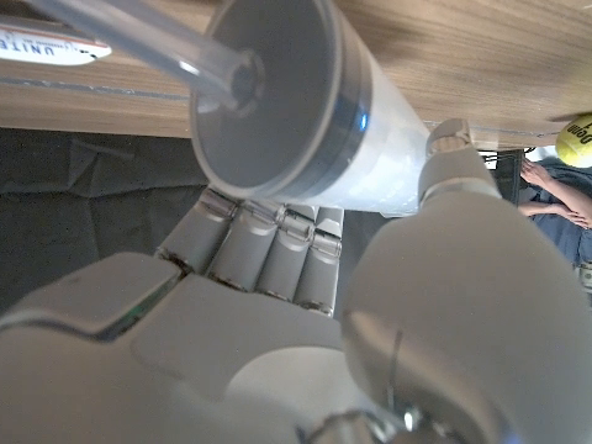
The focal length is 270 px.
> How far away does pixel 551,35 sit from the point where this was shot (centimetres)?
Approximately 17.5 cm
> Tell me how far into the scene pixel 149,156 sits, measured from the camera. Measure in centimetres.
Approximately 53.0 cm
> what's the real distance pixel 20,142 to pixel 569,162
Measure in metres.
Approximately 0.853 m
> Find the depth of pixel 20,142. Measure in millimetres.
Approximately 467 mm
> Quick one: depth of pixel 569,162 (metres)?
Approximately 0.390 m
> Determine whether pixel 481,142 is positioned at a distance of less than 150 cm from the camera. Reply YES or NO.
YES
